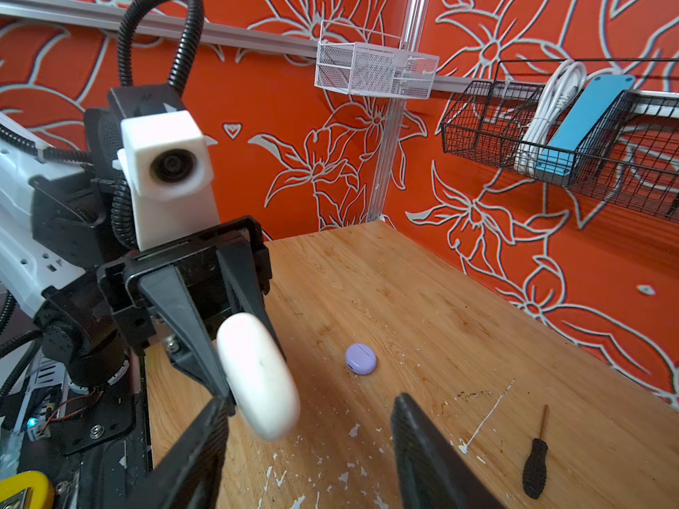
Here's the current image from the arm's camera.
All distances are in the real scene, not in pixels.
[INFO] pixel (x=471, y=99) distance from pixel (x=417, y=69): 0.140 m.
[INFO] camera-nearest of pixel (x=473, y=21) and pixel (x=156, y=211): Pixel (x=156, y=211).
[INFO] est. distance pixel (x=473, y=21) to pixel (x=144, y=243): 0.810 m.
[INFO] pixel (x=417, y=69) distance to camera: 0.673 m.
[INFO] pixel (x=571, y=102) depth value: 0.515 m.
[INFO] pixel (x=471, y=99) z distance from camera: 0.681 m.
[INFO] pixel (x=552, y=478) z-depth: 0.384 m.
